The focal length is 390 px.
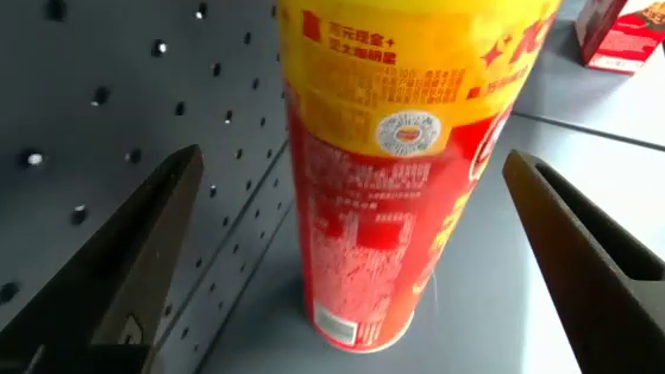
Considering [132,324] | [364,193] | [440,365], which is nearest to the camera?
[132,324]

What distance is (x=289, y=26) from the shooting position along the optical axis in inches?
3.36

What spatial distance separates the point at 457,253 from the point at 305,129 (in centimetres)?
18.7

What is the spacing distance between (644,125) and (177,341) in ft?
1.312

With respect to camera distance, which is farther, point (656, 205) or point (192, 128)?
point (656, 205)

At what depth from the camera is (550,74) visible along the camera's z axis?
38.2 centimetres

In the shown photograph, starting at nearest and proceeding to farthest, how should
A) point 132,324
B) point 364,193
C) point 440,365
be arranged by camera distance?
point 132,324, point 364,193, point 440,365

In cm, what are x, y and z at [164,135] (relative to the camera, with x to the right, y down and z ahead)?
(-5.8, -1.8, 13.2)

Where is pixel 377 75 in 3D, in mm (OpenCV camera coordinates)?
(9, -23, 79)

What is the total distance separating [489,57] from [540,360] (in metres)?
0.205

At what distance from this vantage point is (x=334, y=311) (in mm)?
177

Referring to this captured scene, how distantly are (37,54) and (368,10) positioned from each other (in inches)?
2.87

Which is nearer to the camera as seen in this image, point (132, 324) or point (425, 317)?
point (132, 324)

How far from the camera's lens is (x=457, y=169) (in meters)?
0.104

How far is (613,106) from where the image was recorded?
0.357 meters

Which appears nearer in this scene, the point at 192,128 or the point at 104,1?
the point at 104,1

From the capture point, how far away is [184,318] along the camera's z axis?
0.181 m

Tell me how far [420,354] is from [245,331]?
9.9 cm

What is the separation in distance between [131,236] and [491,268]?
223 mm

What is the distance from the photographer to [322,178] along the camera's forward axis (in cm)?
11.3

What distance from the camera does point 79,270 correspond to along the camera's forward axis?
76mm

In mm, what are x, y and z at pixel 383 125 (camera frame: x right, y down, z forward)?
(12, -14, 89)

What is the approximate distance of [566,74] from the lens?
383 millimetres
